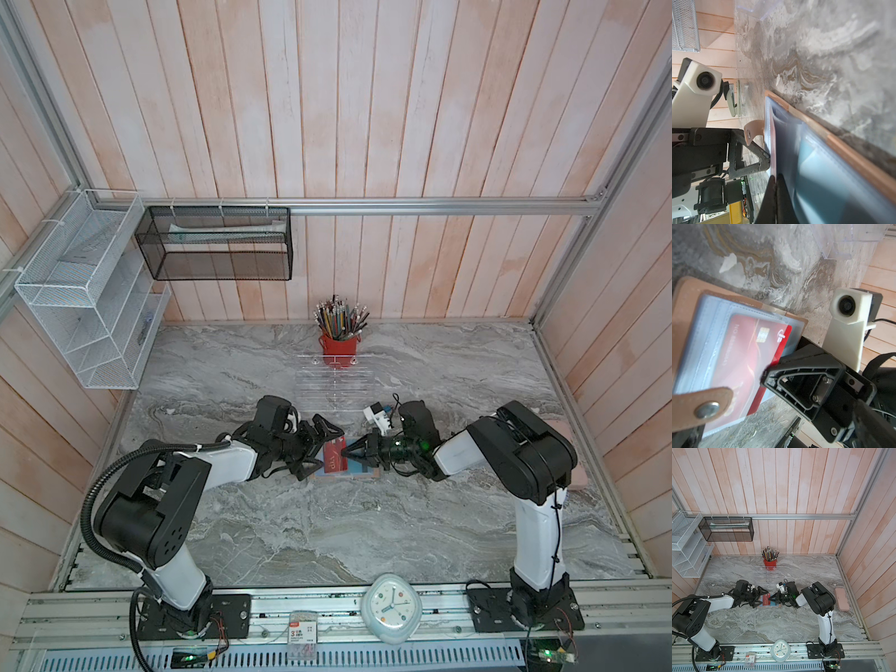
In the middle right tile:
* **up/down move to align with the red card seen at [751, 352] (tool frame):** 2.2cm up
* **Euclidean distance to the card holder seen at [677, 324] from fingertips:** 7.2cm
* **the red card seen at [751, 352] sideways correction:** 1.8cm to the left
